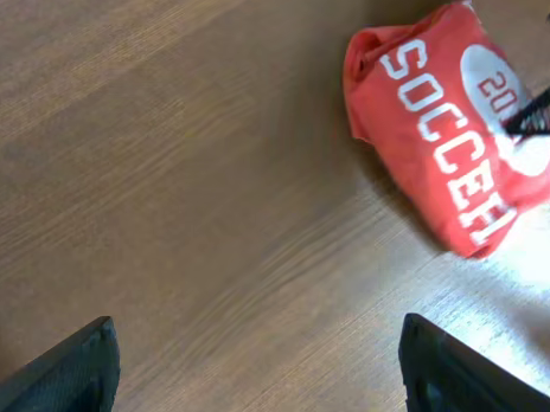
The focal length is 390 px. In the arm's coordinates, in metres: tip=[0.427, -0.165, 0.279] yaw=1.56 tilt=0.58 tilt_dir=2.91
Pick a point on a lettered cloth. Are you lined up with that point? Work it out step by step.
Lettered cloth: at (435, 90)
Going straight down, the gripper lands at: (217, 265)
Error right in the image ~ 0.203 m
Error up in the image ~ 0.173 m
Image right, in the arm's axes = (cos(yaw), sin(yaw)) = (cos(1.56), sin(1.56)) = (0.011, 1.000)
Image up, in the arm's axes = (-sin(yaw), cos(yaw)) = (-1.000, 0.011)
Move = error right * image right + error up * image up = 0.203 * (0.011, 1.000) + 0.173 * (-1.000, 0.011) = (-0.171, 0.205) m
Target = tip + move = (0.427, -0.165) + (-0.171, 0.205) = (0.256, 0.040) m
Length of the move = sqrt((-0.171)**2 + 0.205**2) = 0.267 m
Lined up (within 0.02 m)? 0.267 >= 0.02, so no
